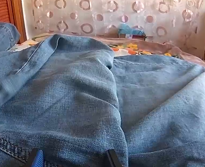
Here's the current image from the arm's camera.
How far does the camera sit from the pants at (x=75, y=100)? Answer: The pants at (x=75, y=100) sits 18.0 centimeters from the camera.
Determine whether the surface at (x=91, y=68) is positioned at a distance of less than 43 centimeters from the camera. Answer: yes
How far is the surface at (x=40, y=82) from where the picture was taken? Answer: From where the picture was taken, the surface at (x=40, y=82) is about 20.1 centimeters away.
The surface at (x=82, y=118): more than 40 centimeters from the lens or not? Answer: no
The surface at (x=138, y=130) — depth? Answer: Seen from the camera, the surface at (x=138, y=130) lies at a depth of 15.7 centimeters.
